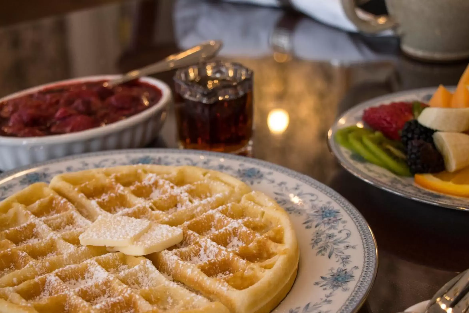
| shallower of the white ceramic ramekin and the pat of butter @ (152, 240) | The pat of butter |
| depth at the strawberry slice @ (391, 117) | 22.8 in |
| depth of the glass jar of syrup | 22.4 in |
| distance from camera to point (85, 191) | 20.5 in |
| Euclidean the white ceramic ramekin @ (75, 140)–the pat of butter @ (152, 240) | 5.1 in |
